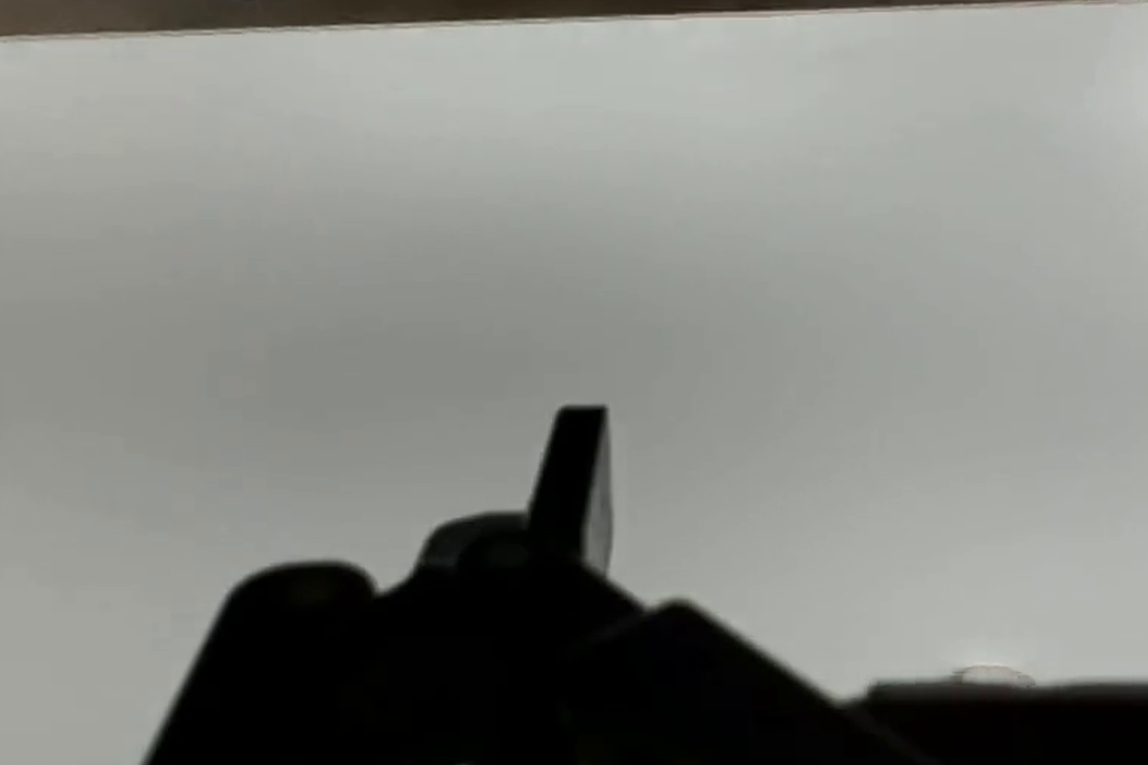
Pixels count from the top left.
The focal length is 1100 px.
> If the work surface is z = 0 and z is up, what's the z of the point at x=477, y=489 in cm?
It's 0.0 centimetres up.
